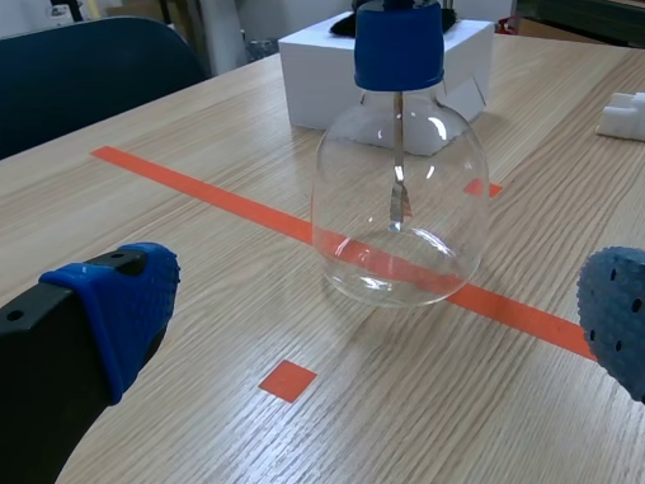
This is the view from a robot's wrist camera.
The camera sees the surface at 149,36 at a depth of 72.0 cm.
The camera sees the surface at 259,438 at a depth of 20.5 cm.
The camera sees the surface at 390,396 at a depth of 21.8 cm.
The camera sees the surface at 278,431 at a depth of 20.8 cm.
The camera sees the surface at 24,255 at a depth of 33.0 cm.
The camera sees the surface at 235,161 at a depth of 42.8 cm.
